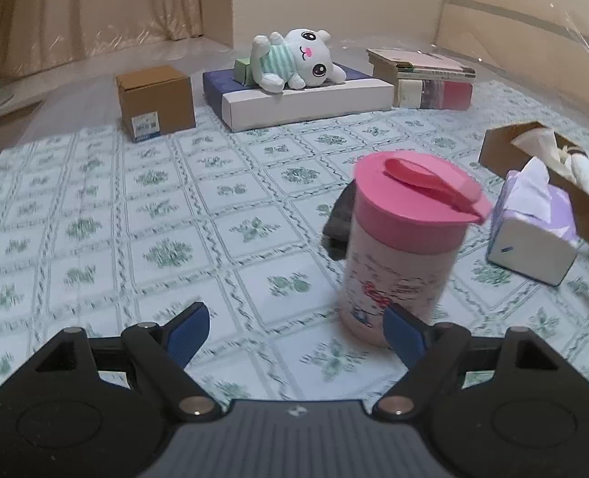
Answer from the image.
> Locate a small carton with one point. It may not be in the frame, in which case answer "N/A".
(x=156, y=104)
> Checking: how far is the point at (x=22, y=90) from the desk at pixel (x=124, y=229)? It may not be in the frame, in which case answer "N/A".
approx. 153.4 cm
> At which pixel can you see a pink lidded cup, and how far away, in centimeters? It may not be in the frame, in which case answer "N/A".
(x=406, y=247), 20.5 cm
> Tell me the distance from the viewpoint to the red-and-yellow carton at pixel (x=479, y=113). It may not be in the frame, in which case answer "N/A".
N/A
